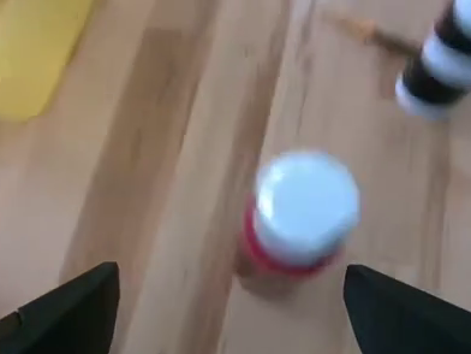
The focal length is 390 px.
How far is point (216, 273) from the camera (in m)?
0.198
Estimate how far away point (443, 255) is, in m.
0.193
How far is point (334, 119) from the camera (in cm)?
21.9
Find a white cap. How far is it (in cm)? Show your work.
Position in the image: (306, 196)
Edge pixels: (255, 208), (358, 208)
Size in the image = 358 - 255 = 103 px
Physical size ~ 2.7 cm
Depth = focal length * physical size / size in the image = 390 * 2.7 / 103 = 10.2 cm
